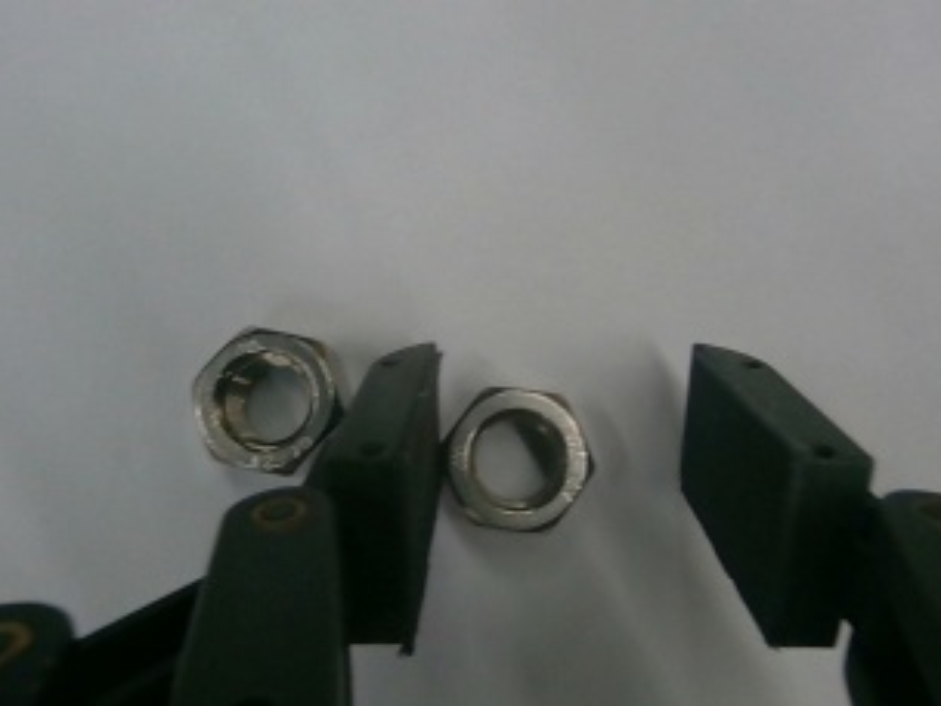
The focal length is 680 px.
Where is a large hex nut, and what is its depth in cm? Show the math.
Pixel: (264, 351)
Endpoints: (256, 469), (279, 332)
Size in pixels = sqrt((279 - 256)^2 + (469 - 332)^2) = 139 px
Actual size ≈ 2.0 cm
Depth = focal length * actual size / size in pixels = 680 * 2.0 / 139 = 9.8 cm
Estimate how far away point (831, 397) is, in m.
0.114
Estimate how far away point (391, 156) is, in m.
0.117
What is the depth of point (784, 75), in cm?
12.1
